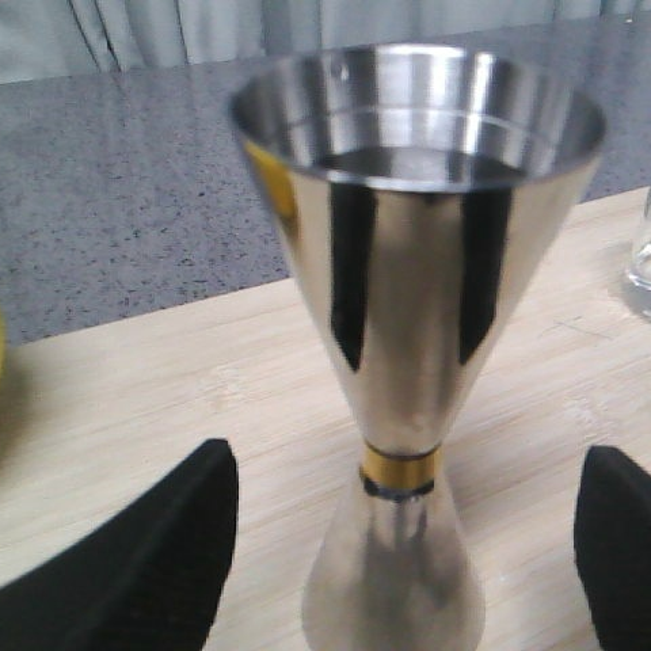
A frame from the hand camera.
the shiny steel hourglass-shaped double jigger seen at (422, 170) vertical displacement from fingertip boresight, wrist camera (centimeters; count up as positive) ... 6
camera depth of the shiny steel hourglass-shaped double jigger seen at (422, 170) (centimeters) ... 10
